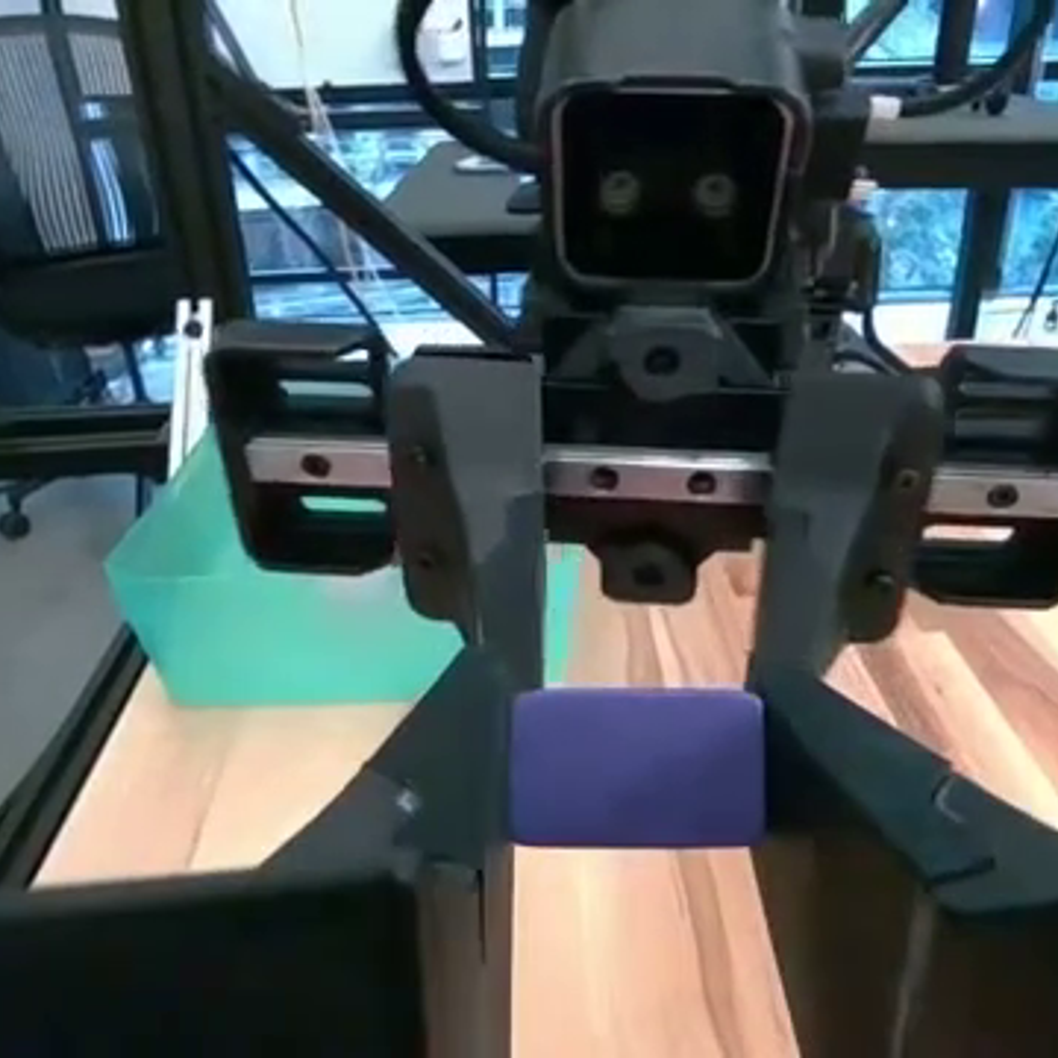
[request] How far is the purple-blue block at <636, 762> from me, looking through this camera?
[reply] Roughly 0.088 meters.
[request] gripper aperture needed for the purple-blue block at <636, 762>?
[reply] Roughly 0.014 meters.
